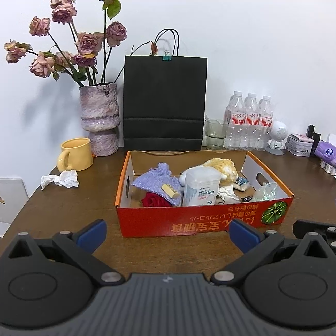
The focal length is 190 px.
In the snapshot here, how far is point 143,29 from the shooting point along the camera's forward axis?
55.0 centimetres

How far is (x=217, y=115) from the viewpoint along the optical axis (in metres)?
0.713

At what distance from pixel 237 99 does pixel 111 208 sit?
57.0cm

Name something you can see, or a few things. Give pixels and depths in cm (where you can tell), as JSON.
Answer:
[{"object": "yellow mug", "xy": [76, 154], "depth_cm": 51.6}, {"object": "vase", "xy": [99, 117], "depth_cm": 56.3}, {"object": "lilac knit pouch", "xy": [155, 179], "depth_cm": 38.8}, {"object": "clear crumpled wrapper", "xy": [265, 191]}, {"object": "wooden table", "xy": [70, 222], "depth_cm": 34.9}]

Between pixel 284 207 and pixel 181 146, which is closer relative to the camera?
pixel 284 207

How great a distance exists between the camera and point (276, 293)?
4.4 cm

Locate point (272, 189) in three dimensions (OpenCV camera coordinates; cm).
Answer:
(21.4, 4.3, 35.4)

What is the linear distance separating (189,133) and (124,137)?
208mm

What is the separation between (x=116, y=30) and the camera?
1.332 ft

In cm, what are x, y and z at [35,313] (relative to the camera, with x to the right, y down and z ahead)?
(-3.8, 4.1, 3.3)

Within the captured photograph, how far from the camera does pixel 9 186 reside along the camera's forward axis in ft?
2.564

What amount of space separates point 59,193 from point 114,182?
0.153 meters

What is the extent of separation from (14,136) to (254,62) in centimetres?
107.8

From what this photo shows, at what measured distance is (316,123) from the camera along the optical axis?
0.731 m

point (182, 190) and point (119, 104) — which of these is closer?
point (182, 190)

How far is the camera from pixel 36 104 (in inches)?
24.94

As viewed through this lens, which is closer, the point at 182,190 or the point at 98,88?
the point at 182,190

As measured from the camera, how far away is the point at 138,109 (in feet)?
1.889
